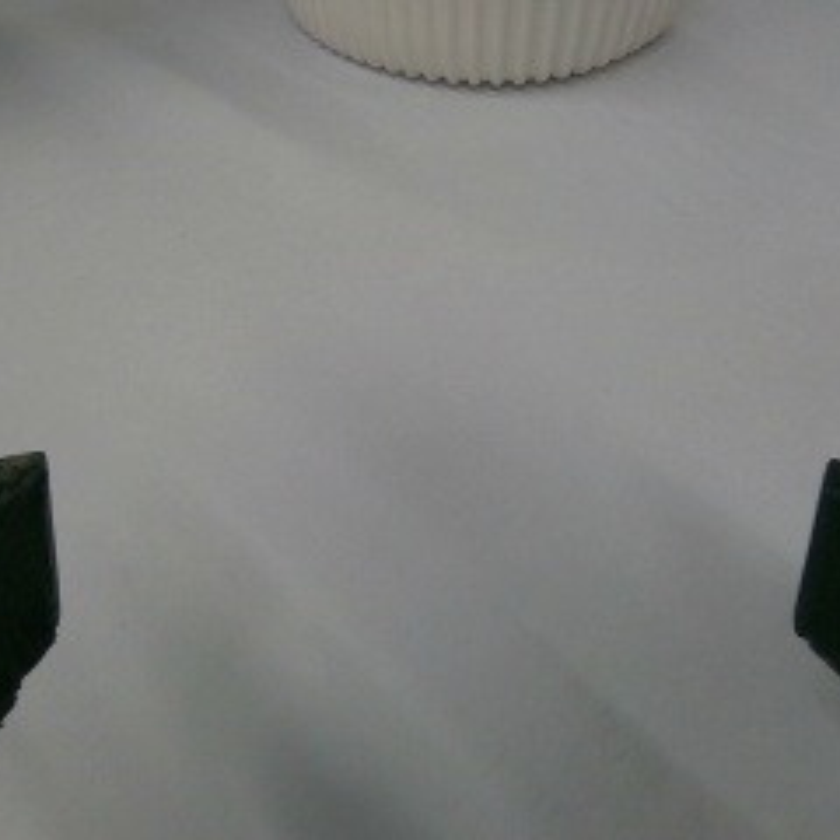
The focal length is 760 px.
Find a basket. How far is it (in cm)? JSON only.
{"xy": [484, 36], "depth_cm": 22.9}
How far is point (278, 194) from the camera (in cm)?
21.9
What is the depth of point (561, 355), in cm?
16.9
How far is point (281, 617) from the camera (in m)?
0.136
